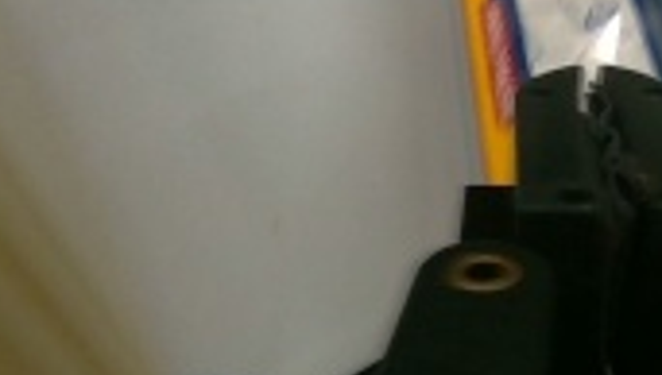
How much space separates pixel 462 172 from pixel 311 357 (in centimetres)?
5.6

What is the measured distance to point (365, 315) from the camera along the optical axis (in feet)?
0.618

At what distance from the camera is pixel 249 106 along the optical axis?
0.758ft

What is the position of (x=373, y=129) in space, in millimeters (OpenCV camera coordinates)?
(11, -15, 218)

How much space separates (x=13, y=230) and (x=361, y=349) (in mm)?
92

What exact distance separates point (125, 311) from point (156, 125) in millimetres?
54

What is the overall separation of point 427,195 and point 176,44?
0.301ft

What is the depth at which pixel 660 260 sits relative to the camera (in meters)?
0.077

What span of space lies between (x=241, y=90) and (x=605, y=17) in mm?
119

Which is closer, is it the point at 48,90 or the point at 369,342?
the point at 369,342

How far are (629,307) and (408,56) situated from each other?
159 millimetres

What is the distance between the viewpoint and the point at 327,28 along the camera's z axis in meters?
0.243

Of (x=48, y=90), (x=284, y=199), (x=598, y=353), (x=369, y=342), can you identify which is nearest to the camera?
(x=598, y=353)

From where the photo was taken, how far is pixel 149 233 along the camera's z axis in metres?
0.212

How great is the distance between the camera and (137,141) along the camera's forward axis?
23.1 centimetres

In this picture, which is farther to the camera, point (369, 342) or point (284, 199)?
point (284, 199)

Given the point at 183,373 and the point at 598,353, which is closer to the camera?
the point at 598,353

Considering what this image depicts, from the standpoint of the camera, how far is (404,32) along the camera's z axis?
0.778ft

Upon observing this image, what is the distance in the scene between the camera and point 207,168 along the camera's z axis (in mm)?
221

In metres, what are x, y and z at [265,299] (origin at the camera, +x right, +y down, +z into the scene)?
(-0.013, 0.024, 0.196)

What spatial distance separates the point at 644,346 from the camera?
8.0 cm

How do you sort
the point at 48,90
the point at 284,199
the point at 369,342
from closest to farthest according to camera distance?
the point at 369,342
the point at 284,199
the point at 48,90

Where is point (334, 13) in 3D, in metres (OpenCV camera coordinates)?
(0.002, -0.051, 0.246)
